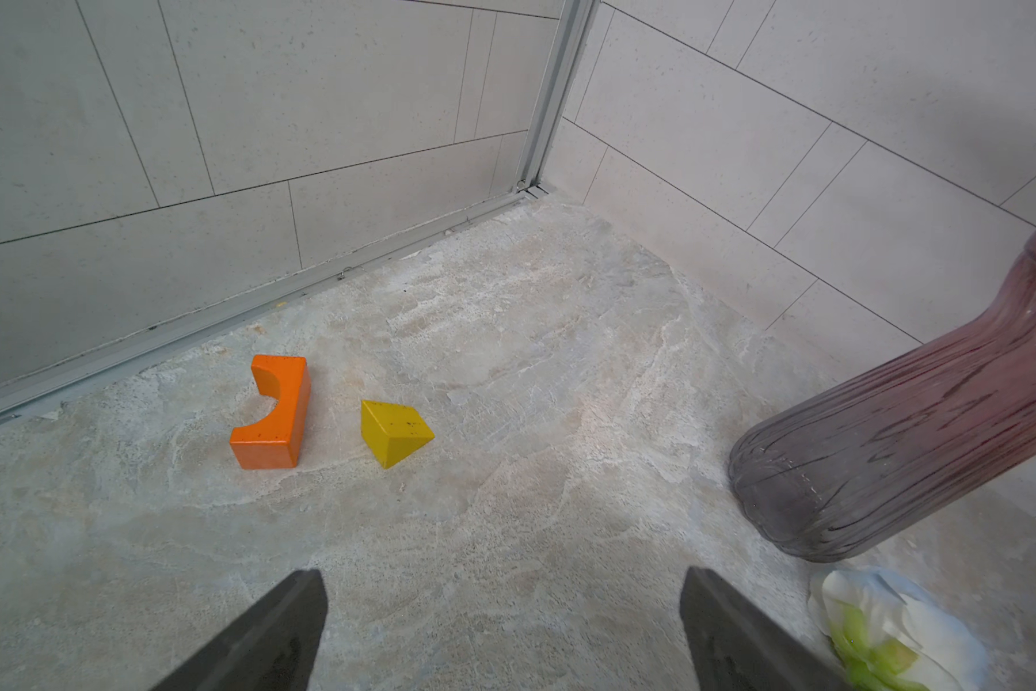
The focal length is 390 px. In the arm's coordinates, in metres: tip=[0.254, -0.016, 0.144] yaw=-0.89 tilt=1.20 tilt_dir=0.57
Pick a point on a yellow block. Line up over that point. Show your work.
Yellow block: pixel (395, 430)
Where the gripper would land: (424, 652)
Gap right in the picture: about -0.035 m
Gap up in the picture: about 0.099 m
Picture right, in the arm's axes = (cos(yaw), sin(yaw)) = (cos(-0.89), sin(-0.89)) = (0.629, -0.777)
Picture up, in the arm's axes = (-sin(yaw), cos(yaw)) = (0.777, 0.629)
Move = gap right * picture right + gap up * picture up = -0.035 * (0.629, -0.777) + 0.099 * (0.777, 0.629) = (0.055, 0.089) m
Goal = tip + move = (0.254, -0.016) + (0.055, 0.089) = (0.309, 0.073) m
Distance to move = sqrt(0.055^2 + 0.089^2) = 0.105 m
Already lined up (within 0.02 m)? 0.105 >= 0.02, so no
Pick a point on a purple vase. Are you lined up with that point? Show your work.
Purple vase: pixel (867, 456)
Where the gripper would land: (424, 652)
Gap right in the picture: about 0.255 m
Gap up in the picture: about 0.095 m
Picture right, in the arm's axes = (cos(yaw), sin(yaw)) = (cos(-0.89), sin(-0.89)) = (0.629, -0.777)
Picture up, in the arm's axes = (-sin(yaw), cos(yaw)) = (0.777, 0.629)
Move = gap right * picture right + gap up * picture up = 0.255 * (0.629, -0.777) + 0.095 * (0.777, 0.629) = (0.234, -0.138) m
Goal = tip + move = (0.254, -0.016) + (0.234, -0.138) = (0.488, -0.154) m
Distance to move = sqrt(0.234^2 + (-0.138)^2) = 0.272 m
Lined up (within 0.02 m)? 0.272 >= 0.02, so no
